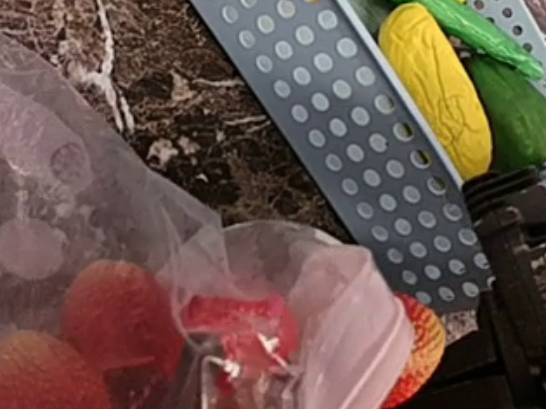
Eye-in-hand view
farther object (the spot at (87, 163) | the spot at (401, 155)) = spot at (401, 155)
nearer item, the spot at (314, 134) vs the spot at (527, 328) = spot at (527, 328)
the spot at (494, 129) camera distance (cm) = 37.4
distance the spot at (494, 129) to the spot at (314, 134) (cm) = 15.2
